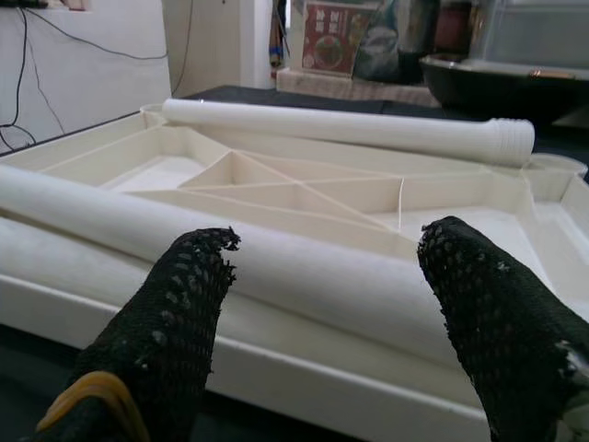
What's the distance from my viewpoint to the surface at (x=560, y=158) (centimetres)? I'd say 34.3 cm.
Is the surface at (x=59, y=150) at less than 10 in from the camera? no
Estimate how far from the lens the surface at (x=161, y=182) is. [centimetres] That's 32.9 cm.
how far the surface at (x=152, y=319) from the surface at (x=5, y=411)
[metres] It comes to 0.139 m.
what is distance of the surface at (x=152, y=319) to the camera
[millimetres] 64 mm.
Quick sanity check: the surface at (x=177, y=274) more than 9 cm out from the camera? no
